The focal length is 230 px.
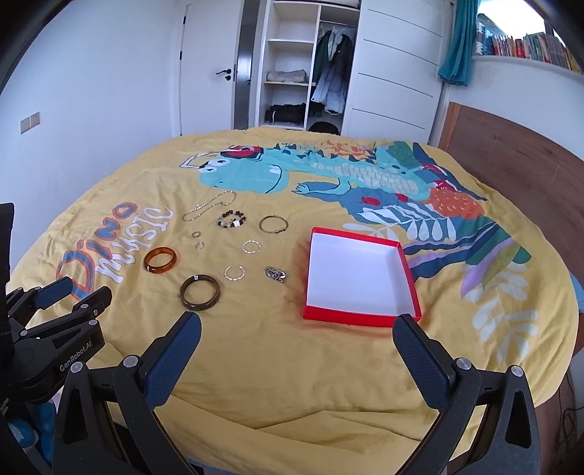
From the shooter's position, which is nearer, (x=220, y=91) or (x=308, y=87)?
(x=308, y=87)

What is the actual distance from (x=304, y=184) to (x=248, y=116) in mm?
1758

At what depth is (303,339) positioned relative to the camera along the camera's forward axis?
32.6 cm

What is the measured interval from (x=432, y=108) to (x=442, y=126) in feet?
0.564

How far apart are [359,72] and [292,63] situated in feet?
2.441

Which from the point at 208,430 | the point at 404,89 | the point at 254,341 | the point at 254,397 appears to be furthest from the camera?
the point at 404,89

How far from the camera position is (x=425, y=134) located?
1461 millimetres

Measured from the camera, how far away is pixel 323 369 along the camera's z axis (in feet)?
0.958

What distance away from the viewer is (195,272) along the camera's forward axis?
40.5cm

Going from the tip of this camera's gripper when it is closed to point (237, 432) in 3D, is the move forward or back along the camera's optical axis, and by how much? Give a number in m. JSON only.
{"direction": "forward", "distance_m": 0.069}

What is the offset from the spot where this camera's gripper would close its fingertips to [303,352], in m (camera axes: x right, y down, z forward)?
(0.009, 0.116, 0.181)

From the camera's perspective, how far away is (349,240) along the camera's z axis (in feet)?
1.603

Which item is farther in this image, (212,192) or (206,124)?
(206,124)

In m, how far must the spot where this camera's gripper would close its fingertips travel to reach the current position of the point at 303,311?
0.223

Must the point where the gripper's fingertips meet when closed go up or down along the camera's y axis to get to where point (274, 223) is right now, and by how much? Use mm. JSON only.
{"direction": "up", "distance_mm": 101}

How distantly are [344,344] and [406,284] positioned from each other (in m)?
0.181

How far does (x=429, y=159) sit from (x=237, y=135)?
105.7cm

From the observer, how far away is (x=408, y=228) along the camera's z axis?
0.581 meters

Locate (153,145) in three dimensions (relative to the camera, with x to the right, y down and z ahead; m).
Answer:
(-1.508, -1.080, 1.822)

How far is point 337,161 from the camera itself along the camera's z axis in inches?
36.13

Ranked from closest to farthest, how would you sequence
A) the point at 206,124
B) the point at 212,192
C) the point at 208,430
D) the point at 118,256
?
the point at 208,430, the point at 118,256, the point at 212,192, the point at 206,124

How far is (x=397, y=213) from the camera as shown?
0.623 meters

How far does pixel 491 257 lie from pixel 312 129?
6.269ft

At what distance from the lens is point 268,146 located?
0.986 meters

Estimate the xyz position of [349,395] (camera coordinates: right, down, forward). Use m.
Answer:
(0.074, 0.207, 0.263)

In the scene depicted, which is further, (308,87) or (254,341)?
(308,87)

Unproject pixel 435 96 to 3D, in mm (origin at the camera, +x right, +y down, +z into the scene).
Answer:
(1102, -1217, 1226)
